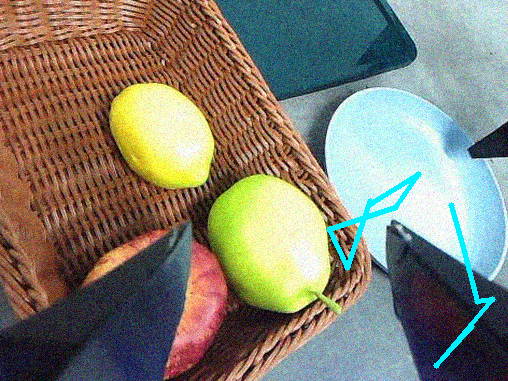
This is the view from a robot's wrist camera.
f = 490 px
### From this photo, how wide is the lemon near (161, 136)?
0.055 metres

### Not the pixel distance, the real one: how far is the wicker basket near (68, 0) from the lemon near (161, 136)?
0.134 metres

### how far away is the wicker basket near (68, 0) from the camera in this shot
0.346 metres

